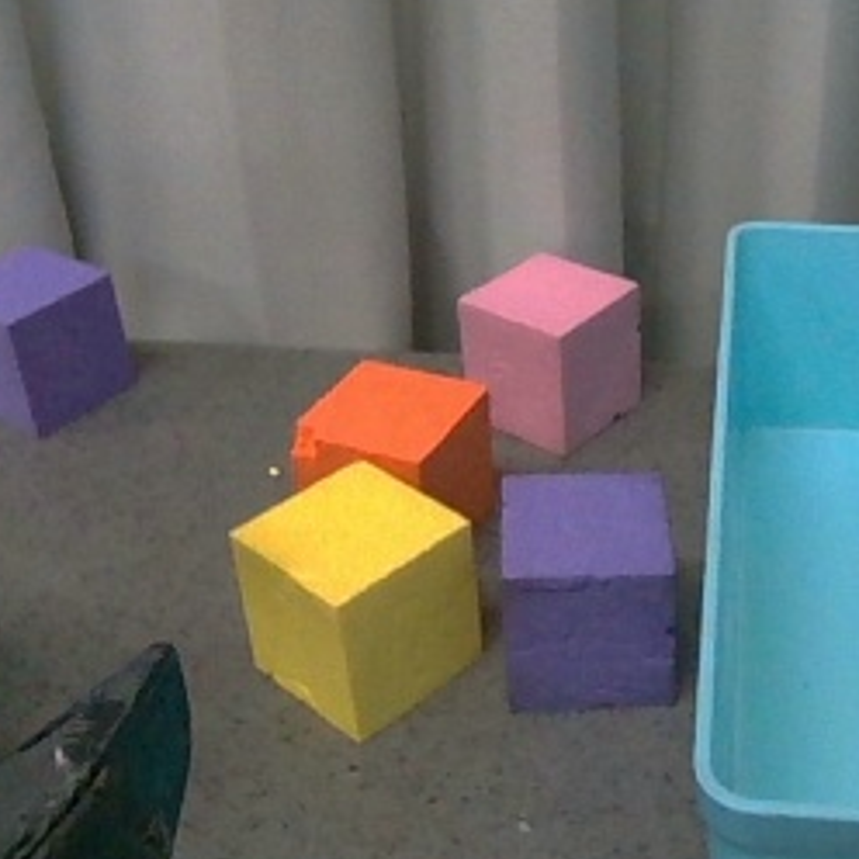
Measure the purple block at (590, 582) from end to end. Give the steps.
Real span ≈ 8.1 cm
Opposite edges: (590, 476), (590, 708)
Apparent span = 708 - 476 = 232 px
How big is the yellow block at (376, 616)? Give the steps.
Real span ≈ 8.2 cm
Opposite edges: (305, 493), (422, 697)
Apparent span = sqrt((422 - 305)^2 + (697 - 493)^2) = 235 px
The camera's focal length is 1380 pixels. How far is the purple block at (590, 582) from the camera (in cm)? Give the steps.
Distance from the camera = focal length * real span / apparent span = 1380 * 8.1 / 232 = 48.2 cm
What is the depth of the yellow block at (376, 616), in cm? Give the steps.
Distance from the camera = focal length * real span / apparent span = 1380 * 8.2 / 235 = 48.2 cm
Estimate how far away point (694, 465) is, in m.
0.625
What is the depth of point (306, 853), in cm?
43.2
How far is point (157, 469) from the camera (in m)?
0.621
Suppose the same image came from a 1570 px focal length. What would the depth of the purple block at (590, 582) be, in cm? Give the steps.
Distance from the camera = focal length * real span / apparent span = 1570 * 8.1 / 232 = 54.8 cm
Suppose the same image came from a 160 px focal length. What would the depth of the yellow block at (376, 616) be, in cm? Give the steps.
Distance from the camera = focal length * real span / apparent span = 160 * 8.2 / 235 = 5.6 cm
